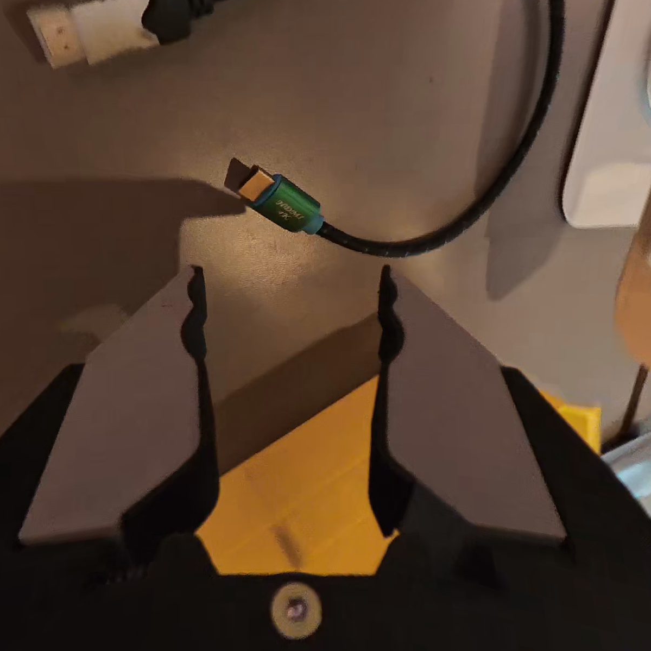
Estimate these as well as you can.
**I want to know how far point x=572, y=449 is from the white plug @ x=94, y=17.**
169mm.

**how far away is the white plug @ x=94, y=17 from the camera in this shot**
127mm.

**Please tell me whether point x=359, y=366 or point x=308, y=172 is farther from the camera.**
Point x=359, y=366.

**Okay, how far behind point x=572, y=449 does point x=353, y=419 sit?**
166mm.

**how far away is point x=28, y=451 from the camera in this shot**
70mm.

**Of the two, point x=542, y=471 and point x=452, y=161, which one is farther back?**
Point x=452, y=161.

